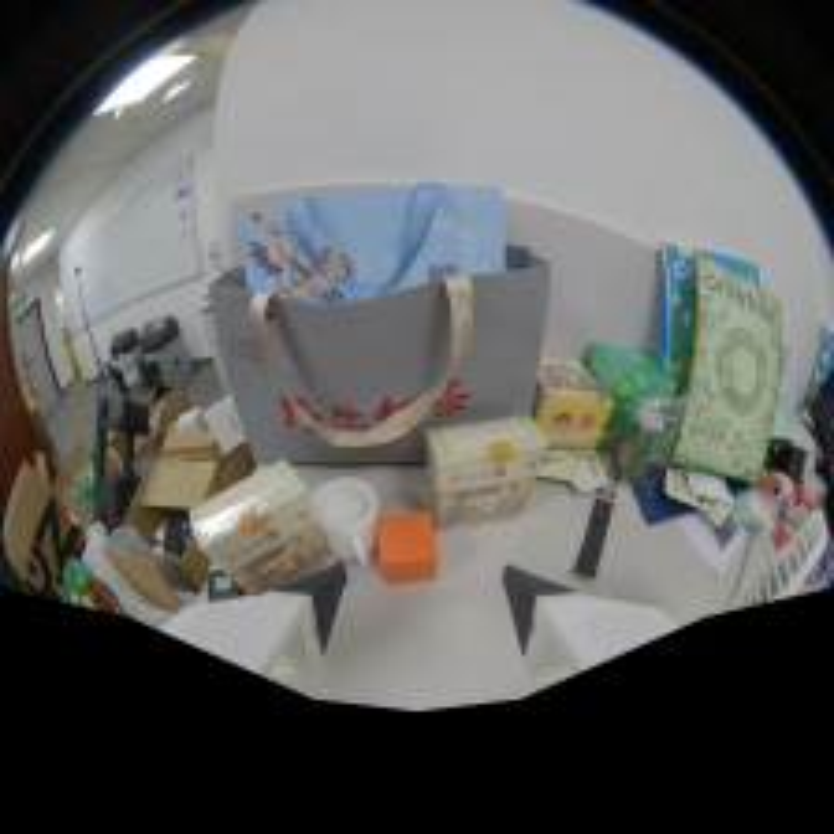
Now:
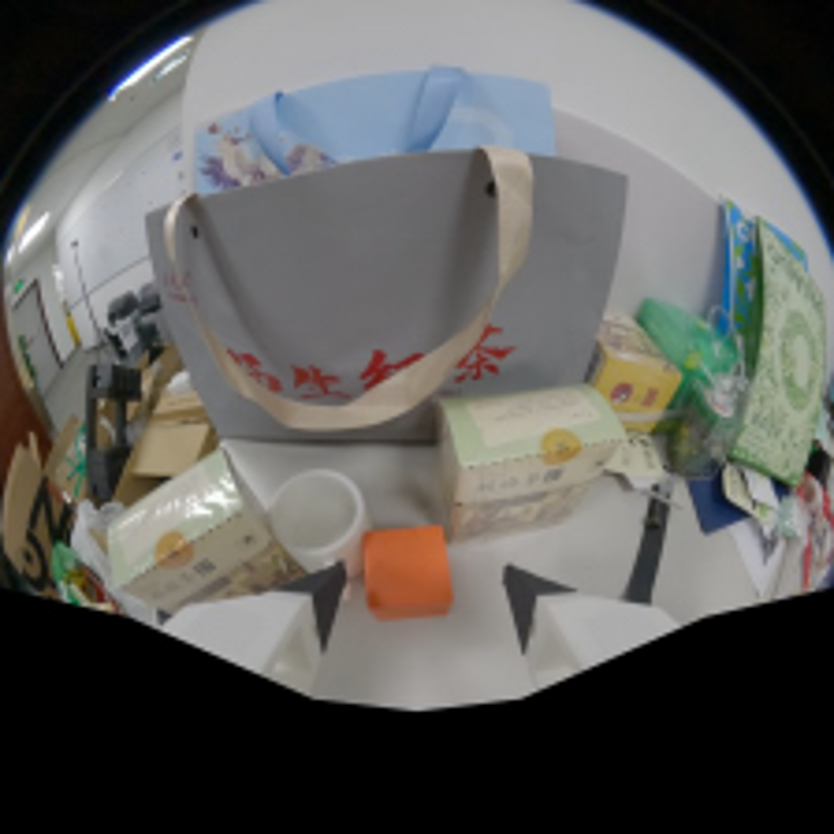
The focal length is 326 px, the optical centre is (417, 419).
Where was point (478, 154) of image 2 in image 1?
[440, 284]
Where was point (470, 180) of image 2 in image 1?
[437, 298]
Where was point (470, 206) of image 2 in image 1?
[438, 314]
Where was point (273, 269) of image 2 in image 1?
[328, 350]
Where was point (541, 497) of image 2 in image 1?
[495, 489]
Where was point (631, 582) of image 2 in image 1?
[578, 558]
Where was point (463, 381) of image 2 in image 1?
[440, 416]
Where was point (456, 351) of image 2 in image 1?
[433, 398]
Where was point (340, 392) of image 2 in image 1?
[361, 424]
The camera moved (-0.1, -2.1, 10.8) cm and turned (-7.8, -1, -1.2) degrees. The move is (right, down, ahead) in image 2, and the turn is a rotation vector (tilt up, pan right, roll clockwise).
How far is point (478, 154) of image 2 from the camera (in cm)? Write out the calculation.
In image 1: (440, 284)
Lens distortion: too large to triangulate
Depth by eye ≈ 9.0 cm
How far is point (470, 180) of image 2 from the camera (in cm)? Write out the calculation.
In image 1: (437, 298)
Lens distortion: too large to triangulate
Depth by eye ≈ 10.0 cm
